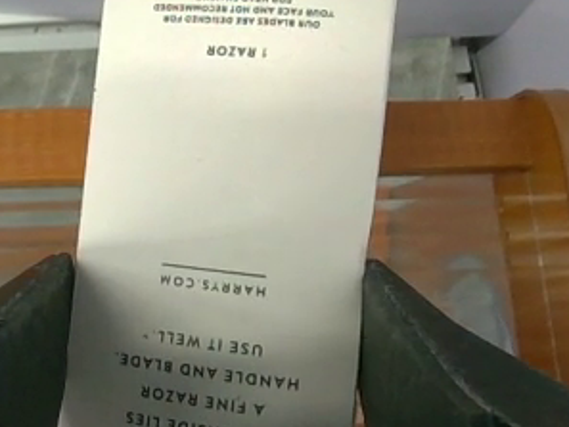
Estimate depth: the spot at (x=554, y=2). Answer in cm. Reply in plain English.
That's 47.9 cm.
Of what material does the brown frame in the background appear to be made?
Varnished wood
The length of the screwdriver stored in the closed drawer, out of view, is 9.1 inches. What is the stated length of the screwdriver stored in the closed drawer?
9.1 inches
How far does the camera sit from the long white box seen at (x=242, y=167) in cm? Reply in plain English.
About 13.6 cm from the camera.
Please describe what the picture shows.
A white Harry's razor package with dark printed text is held upside down between two dark gripper fingers, in front of a brown wooden frame with a glossy, transparent panel.
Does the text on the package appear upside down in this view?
Yes, it does.
